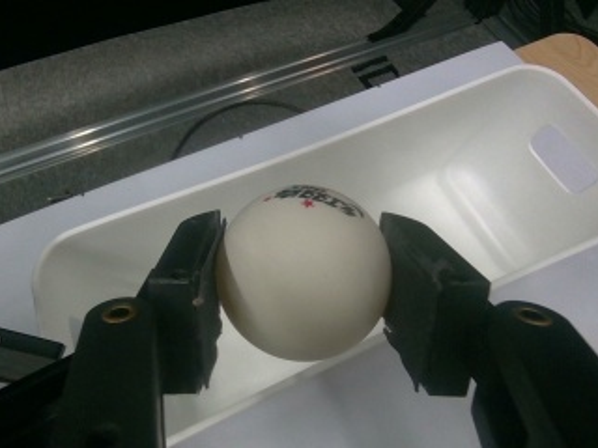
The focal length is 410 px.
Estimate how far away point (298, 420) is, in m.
0.230
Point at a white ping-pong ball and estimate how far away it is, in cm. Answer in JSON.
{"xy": [301, 262], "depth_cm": 8.0}
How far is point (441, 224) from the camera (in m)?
0.276
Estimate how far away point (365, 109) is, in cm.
32.4
